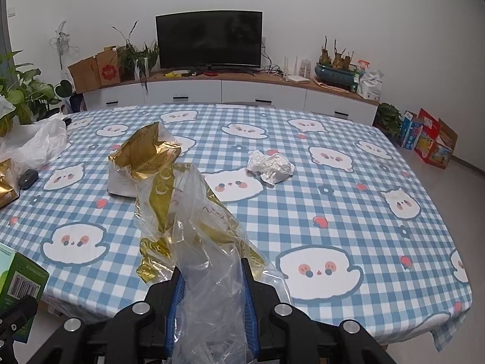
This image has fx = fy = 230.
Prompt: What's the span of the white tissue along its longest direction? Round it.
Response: 3 inches.

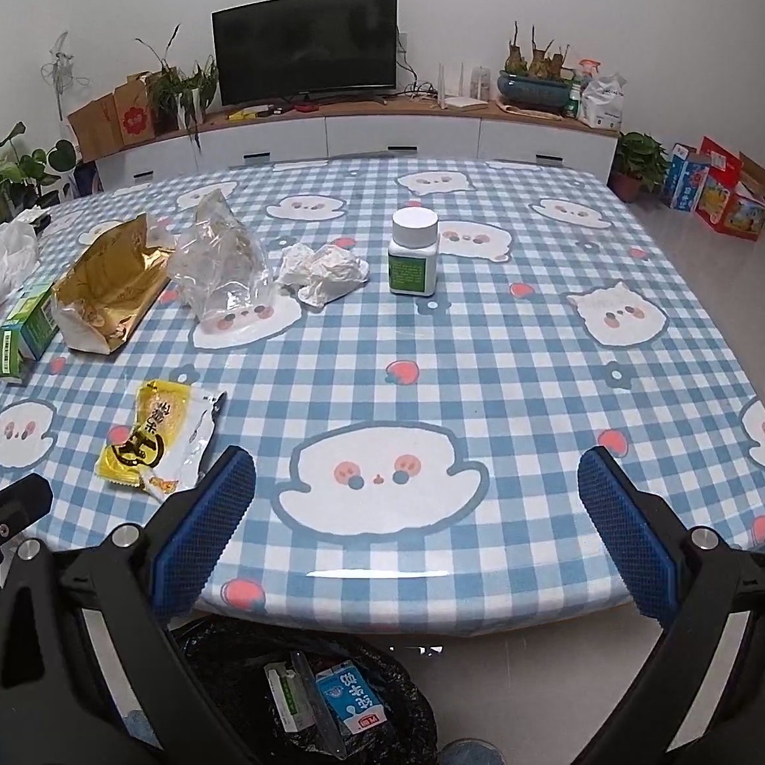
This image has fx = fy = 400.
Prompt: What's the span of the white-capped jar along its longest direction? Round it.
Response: 3 inches.

